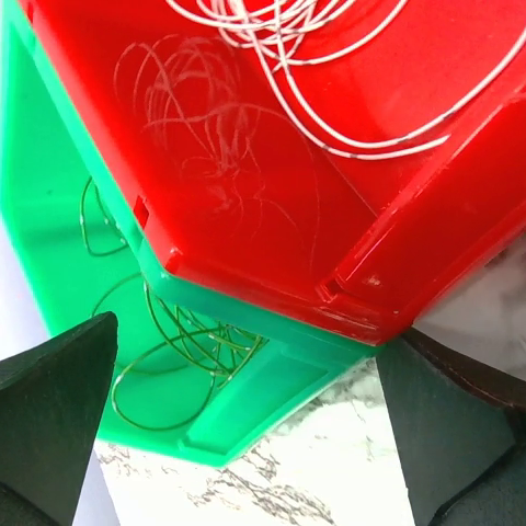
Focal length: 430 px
The marble near x=324, y=470 is positioned to the gripper's right.
